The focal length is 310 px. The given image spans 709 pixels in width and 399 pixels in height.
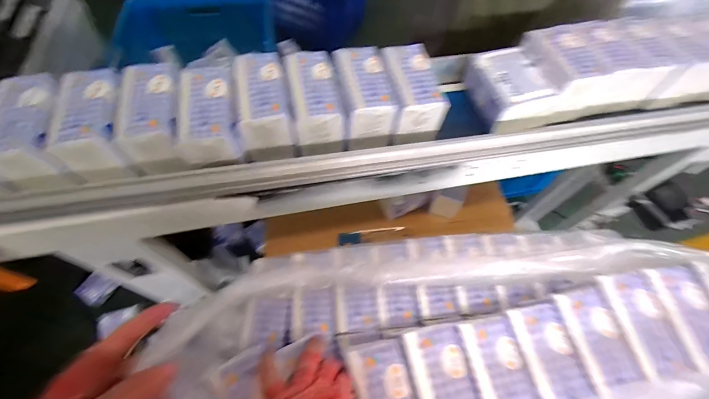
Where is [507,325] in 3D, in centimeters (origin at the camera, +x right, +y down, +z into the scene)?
(17.9, 14.7, 36.4)

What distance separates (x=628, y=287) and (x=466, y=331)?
215 millimetres

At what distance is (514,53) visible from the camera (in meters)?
0.484

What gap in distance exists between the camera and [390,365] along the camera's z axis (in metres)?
0.332

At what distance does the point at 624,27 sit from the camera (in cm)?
49.4

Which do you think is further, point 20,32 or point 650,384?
point 20,32

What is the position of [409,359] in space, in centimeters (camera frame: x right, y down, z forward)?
(6.0, 17.3, 33.7)

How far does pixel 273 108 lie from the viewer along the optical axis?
37.5cm

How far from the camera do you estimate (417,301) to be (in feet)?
1.473

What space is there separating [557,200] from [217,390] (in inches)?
47.16

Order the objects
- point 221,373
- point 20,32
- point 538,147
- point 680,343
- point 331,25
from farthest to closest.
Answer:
point 331,25
point 20,32
point 538,147
point 680,343
point 221,373

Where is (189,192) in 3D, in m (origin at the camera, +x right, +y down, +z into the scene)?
(-0.206, -0.009, 0.388)

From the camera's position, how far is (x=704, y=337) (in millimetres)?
355

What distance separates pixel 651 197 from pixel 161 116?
1.026 meters

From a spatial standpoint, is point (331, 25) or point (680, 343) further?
point (331, 25)

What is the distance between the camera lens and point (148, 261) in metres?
0.594

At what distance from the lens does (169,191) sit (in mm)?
374

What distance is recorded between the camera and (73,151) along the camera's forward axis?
0.345 m

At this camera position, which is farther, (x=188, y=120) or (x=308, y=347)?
(x=188, y=120)

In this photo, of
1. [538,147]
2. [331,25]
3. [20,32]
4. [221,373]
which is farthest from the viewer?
[331,25]

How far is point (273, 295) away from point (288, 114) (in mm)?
247

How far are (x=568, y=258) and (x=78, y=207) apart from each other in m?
0.598

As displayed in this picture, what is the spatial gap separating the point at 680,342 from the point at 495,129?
33.3 cm
